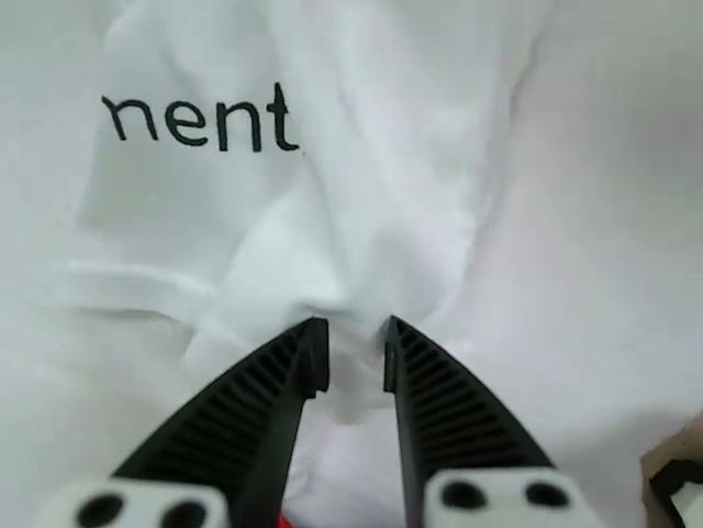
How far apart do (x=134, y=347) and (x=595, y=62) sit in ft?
0.631

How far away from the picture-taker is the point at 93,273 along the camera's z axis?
7.44 inches

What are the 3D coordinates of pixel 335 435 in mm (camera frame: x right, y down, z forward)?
(-6, 68, 201)

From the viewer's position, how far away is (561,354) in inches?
6.90

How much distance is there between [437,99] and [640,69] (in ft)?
0.197

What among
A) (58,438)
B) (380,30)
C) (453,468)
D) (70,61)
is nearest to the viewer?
(453,468)

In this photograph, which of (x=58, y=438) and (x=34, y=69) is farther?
(x=58, y=438)

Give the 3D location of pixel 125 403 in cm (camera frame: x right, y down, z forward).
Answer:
(-9.6, 5.8, 21.2)

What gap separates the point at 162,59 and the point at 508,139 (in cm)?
10.6

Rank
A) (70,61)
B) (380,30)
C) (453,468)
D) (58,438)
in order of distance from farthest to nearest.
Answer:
(58,438) → (70,61) → (380,30) → (453,468)

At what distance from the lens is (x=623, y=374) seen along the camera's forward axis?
0.174m

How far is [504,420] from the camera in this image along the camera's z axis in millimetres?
92

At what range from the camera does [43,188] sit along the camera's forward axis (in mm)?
186

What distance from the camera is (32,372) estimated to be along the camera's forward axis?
0.707 feet

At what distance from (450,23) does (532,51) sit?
29 millimetres

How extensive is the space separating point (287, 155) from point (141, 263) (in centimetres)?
7.4

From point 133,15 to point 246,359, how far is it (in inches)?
4.18

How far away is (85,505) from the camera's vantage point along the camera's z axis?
70 mm

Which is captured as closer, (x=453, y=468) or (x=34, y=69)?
(x=453, y=468)

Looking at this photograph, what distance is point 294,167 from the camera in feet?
0.498

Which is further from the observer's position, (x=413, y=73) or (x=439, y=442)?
(x=413, y=73)

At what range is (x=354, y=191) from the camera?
0.142m

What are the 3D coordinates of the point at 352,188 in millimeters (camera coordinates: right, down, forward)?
(0, -22, 142)
